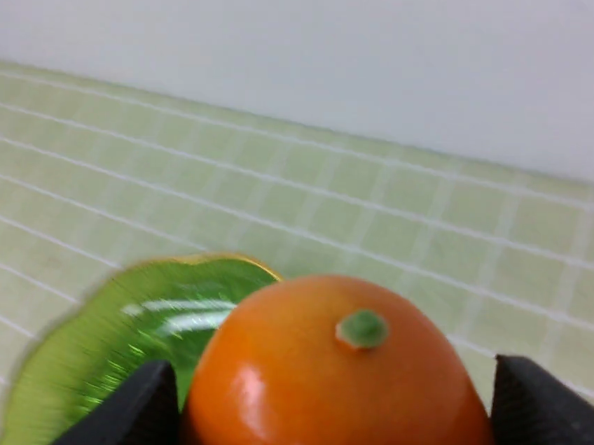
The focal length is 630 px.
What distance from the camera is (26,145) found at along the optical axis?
0.711 meters

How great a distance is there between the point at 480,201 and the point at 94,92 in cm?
46.7

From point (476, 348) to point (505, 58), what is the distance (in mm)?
180

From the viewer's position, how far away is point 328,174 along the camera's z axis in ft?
1.747

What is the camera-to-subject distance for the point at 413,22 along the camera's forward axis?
1.297ft

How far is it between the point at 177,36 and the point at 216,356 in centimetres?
48.6

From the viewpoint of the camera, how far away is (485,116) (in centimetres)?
44.3

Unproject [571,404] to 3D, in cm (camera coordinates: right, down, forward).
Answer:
(4.1, 2.7, 9.2)

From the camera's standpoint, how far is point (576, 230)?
42.5 centimetres

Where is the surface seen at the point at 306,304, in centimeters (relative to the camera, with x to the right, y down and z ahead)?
(0.2, 1.4, 10.4)

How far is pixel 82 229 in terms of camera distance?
59.8 cm

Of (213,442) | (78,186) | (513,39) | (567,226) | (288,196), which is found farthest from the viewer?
(78,186)

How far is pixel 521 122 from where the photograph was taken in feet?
1.408

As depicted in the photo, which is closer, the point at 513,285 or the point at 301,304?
the point at 301,304

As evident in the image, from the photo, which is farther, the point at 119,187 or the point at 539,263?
the point at 119,187

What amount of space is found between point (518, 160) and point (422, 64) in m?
0.108

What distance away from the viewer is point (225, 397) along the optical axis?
0.097 metres
